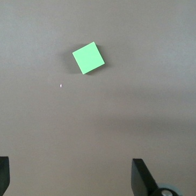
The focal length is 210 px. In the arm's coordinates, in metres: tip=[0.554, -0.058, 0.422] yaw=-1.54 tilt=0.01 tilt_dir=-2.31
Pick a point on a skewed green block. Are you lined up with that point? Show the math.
Skewed green block: pixel (88, 58)
Spot straight below the gripper: (79, 97)
Offset right in the picture: about 0.027 m
Offset up in the picture: about 0.107 m
Picture right, in the arm's axes = (cos(yaw), sin(yaw)) = (cos(-1.54), sin(-1.54)) = (0.031, -1.000)
Picture up, in the arm's axes = (-sin(yaw), cos(yaw)) = (1.000, 0.031)
Move = offset right * picture right + offset up * picture up = 0.027 * (0.031, -1.000) + 0.107 * (1.000, 0.031) = (0.108, -0.024) m
Goal = tip + move = (0.554, -0.058) + (0.108, -0.024) = (0.662, -0.082) m
Length of the move = sqrt(0.108^2 + (-0.024)^2) = 0.111 m
Lined up (within 0.02 m)? 0.111 >= 0.02, so no
